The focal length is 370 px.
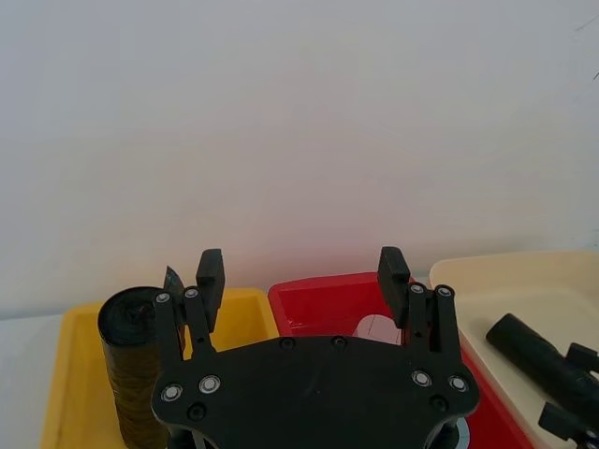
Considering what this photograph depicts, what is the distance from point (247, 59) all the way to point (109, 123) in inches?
5.37

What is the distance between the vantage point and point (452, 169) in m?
0.45

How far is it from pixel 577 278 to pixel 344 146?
18.74 inches

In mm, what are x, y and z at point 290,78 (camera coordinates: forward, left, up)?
(334, 7, 135)

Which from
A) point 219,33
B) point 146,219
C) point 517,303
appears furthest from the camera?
point 517,303

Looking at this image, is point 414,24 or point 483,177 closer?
point 414,24

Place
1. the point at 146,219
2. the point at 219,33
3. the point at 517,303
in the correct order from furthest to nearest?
1. the point at 517,303
2. the point at 146,219
3. the point at 219,33

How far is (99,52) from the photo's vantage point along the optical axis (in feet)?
0.97

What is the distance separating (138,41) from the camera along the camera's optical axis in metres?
0.29

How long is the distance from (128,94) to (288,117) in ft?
0.47

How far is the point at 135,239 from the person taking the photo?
410mm

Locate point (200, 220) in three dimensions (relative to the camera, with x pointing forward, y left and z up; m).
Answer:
(0.412, 0.109, 0.006)

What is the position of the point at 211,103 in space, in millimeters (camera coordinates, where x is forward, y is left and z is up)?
(336, 79, 112)

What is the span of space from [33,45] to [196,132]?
0.449ft

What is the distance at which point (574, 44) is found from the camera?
0.39m

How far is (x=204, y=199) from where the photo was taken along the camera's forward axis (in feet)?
1.30

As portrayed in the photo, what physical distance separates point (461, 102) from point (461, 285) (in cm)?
26.5

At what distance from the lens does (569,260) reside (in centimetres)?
56.8

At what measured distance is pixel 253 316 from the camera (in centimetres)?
40.8

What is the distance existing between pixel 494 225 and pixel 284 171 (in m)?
0.34

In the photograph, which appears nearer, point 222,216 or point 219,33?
point 219,33

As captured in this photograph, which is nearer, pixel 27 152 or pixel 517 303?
pixel 27 152

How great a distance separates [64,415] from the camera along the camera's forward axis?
0.29 m
